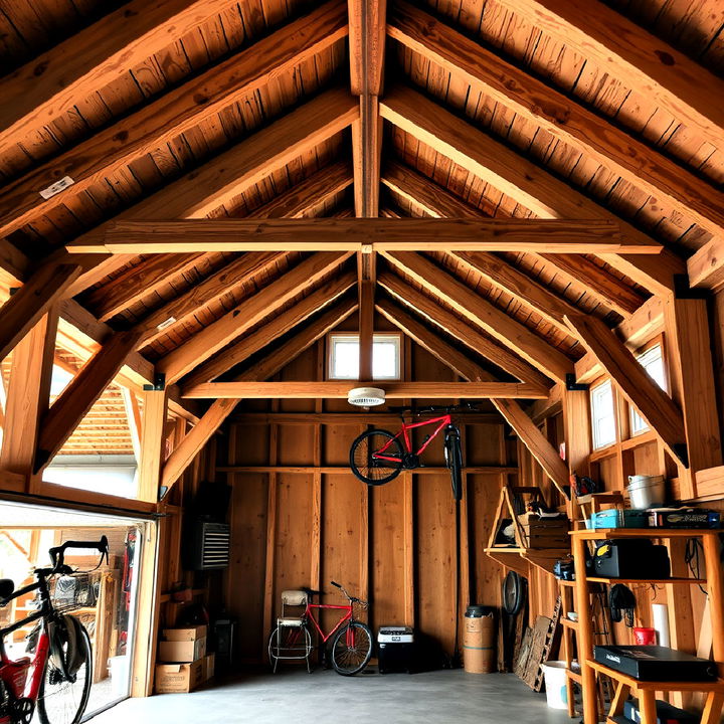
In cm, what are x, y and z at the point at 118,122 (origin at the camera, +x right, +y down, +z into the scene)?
(-163, -161, 482)

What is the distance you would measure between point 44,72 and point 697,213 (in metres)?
4.04

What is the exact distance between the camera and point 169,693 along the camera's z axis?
794 cm

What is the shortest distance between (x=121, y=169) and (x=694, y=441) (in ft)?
15.4

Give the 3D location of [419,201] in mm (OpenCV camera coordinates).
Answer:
(581, -1612, 7234)

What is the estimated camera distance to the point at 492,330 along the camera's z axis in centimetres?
809

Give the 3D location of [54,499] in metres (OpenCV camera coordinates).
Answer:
(-2.43, 1.08, 5.69)

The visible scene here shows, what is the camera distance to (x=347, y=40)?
18.5 feet

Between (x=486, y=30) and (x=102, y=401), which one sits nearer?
(x=486, y=30)

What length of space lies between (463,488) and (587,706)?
5.39 metres

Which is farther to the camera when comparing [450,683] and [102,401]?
[102,401]

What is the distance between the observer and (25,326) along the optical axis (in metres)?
5.01

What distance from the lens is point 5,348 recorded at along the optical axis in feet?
15.8

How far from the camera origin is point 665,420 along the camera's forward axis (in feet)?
18.0

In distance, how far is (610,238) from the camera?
5.20 metres

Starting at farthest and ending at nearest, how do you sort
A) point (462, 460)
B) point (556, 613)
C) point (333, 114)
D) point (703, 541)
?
point (462, 460)
point (556, 613)
point (333, 114)
point (703, 541)

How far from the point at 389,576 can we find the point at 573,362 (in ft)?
13.8

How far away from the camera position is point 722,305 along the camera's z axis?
5.35m

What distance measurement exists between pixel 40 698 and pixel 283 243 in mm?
3801

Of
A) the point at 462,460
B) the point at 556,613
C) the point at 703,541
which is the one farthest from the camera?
the point at 462,460

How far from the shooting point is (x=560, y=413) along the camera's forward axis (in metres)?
9.24

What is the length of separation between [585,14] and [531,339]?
4.42 metres

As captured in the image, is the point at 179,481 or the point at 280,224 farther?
the point at 179,481
